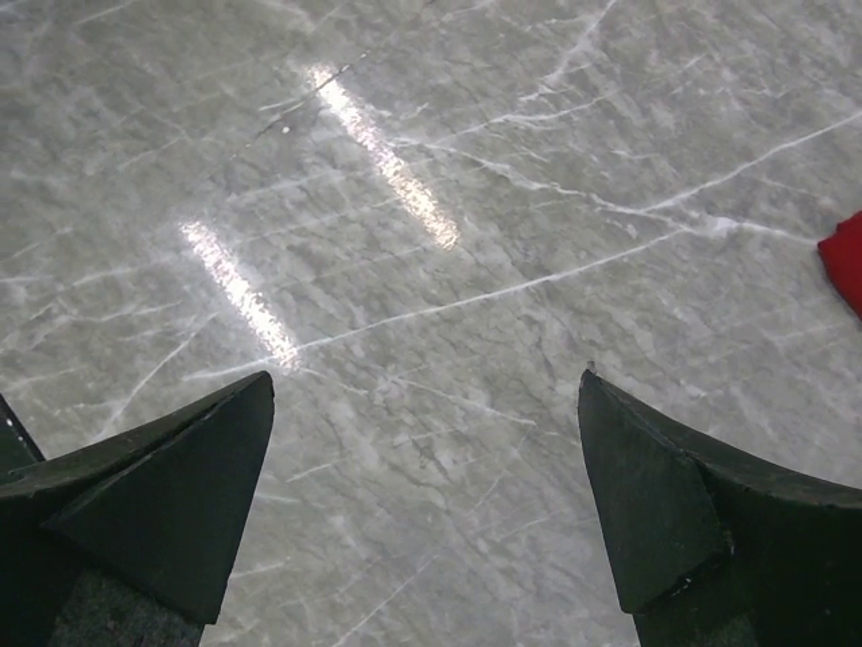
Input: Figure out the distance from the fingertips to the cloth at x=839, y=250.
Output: about 29.4 cm
